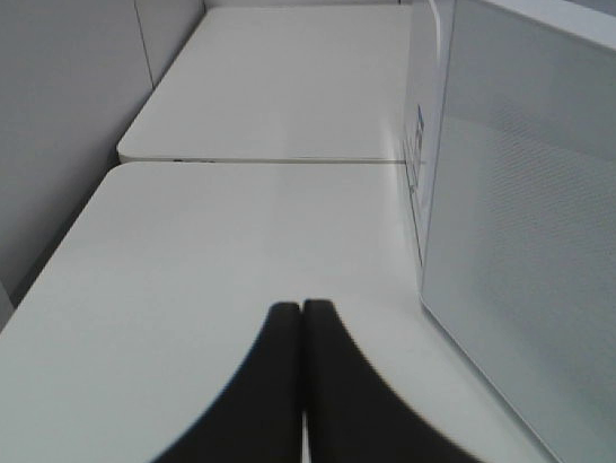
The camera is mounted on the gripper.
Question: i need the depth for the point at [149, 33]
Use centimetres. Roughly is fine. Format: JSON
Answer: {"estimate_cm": 84}

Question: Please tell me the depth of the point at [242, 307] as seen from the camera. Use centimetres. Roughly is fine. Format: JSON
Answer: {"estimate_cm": 47}

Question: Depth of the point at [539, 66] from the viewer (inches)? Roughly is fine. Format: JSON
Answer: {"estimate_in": 11}

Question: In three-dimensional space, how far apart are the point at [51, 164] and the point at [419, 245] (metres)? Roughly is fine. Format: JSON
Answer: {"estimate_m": 0.39}

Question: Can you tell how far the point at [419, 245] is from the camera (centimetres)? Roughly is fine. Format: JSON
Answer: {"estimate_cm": 49}

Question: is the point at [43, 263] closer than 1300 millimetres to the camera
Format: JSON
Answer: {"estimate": true}

